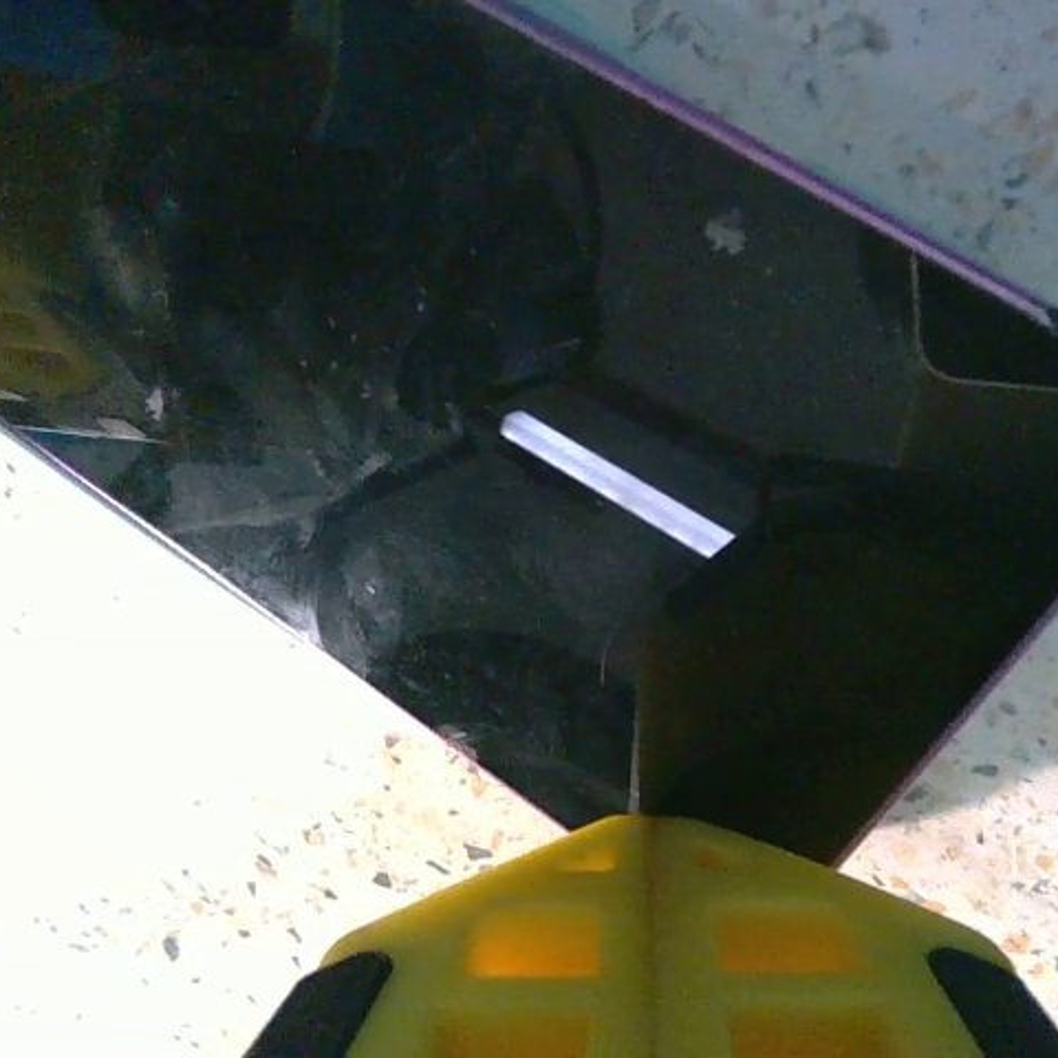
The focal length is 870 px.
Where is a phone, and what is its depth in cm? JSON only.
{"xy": [567, 408], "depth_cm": 9.2}
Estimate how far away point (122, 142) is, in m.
0.10
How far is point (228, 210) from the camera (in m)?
0.10
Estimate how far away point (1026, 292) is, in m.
0.08
